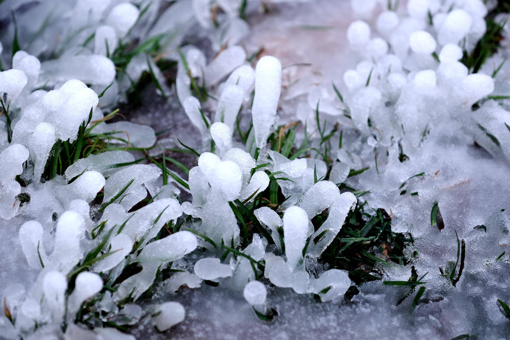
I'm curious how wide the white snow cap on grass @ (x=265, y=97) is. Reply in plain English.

Just about 13 mm.

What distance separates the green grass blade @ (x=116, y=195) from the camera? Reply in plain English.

The green grass blade @ (x=116, y=195) sits about 328 mm away.

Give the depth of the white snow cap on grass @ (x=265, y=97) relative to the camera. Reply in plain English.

Maybe 335 mm.

